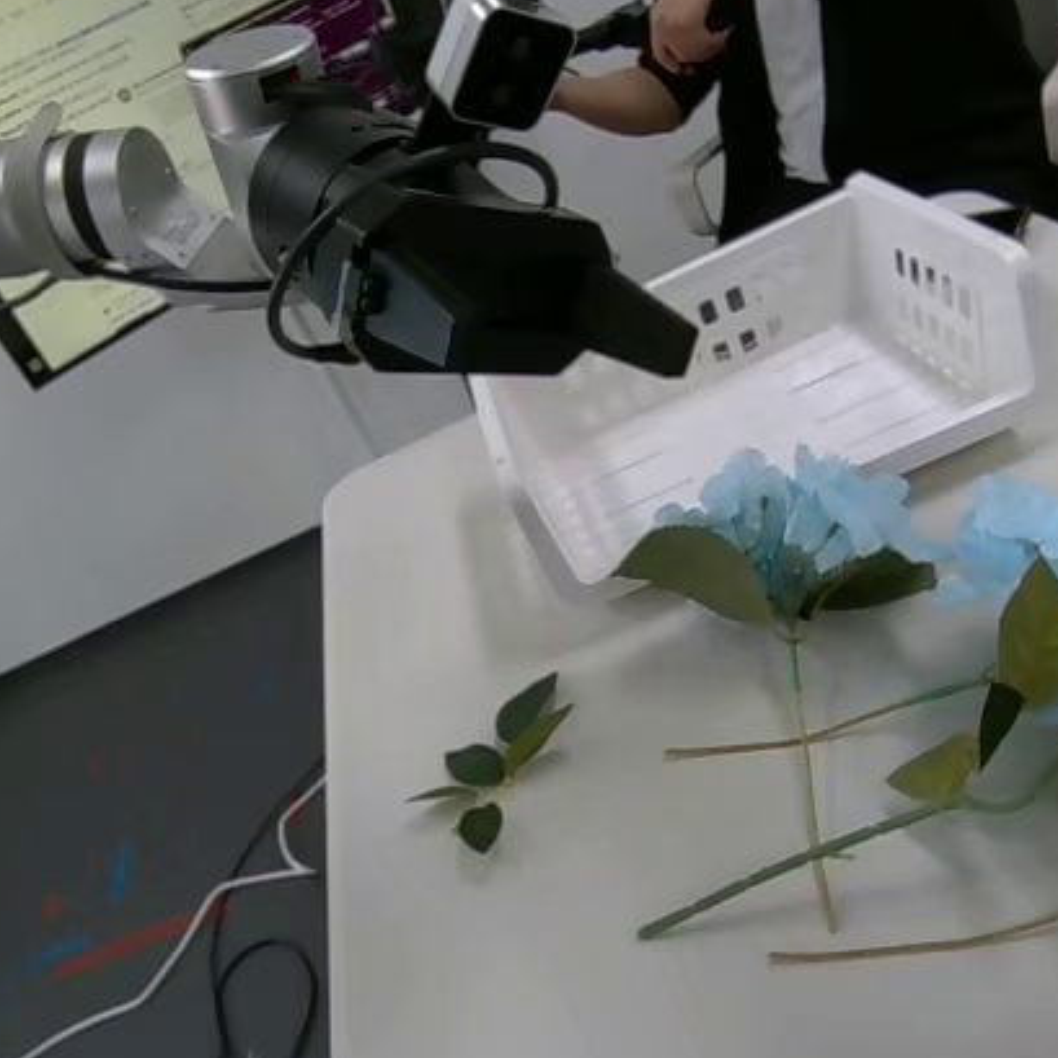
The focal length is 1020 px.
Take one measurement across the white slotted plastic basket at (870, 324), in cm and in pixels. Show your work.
True size ≈ 36.3 cm
Edge pixels: (506, 491), (1028, 259)
Size in pixels = √((1028 − 506)² + (491 − 259)²) = 571 px
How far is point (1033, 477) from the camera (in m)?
0.66
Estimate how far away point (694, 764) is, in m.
0.59
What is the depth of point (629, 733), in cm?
63.3
